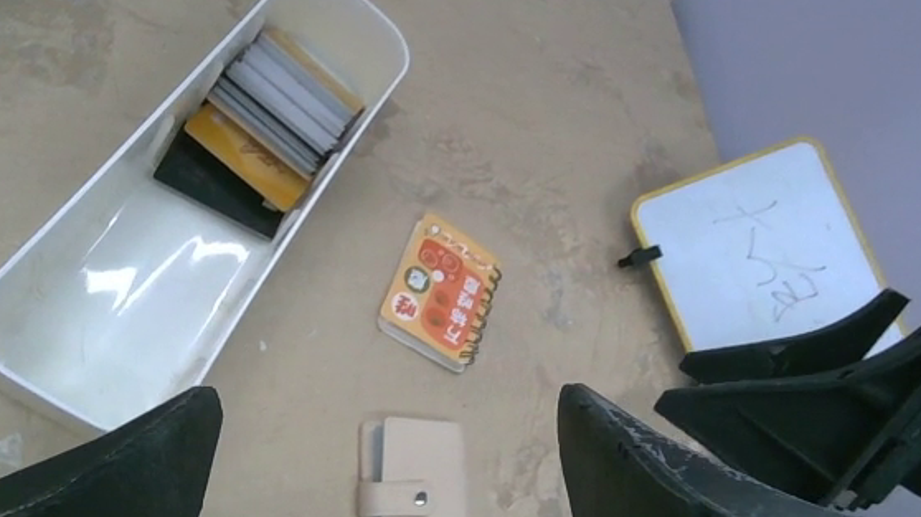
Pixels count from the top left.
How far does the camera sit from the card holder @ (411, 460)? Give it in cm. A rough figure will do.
43

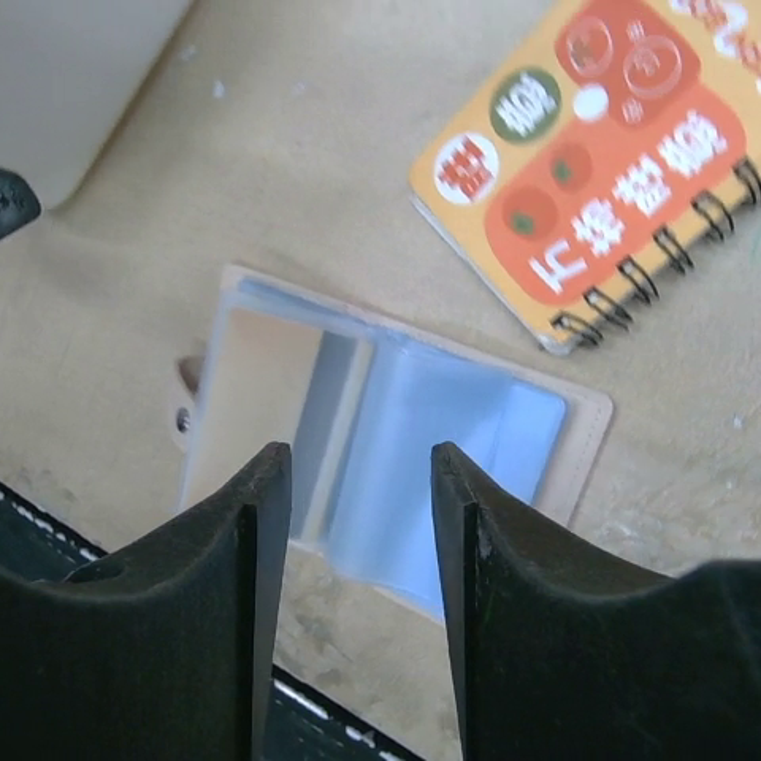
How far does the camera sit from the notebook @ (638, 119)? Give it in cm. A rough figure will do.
18

